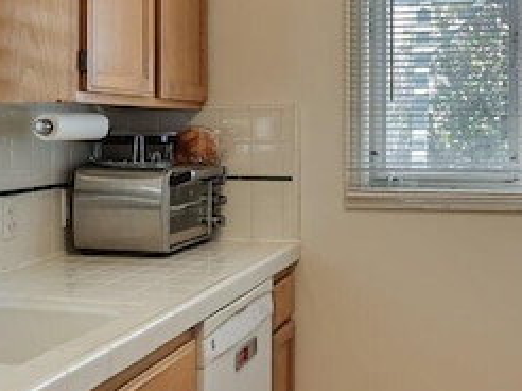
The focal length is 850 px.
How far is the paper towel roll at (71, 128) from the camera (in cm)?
228.7
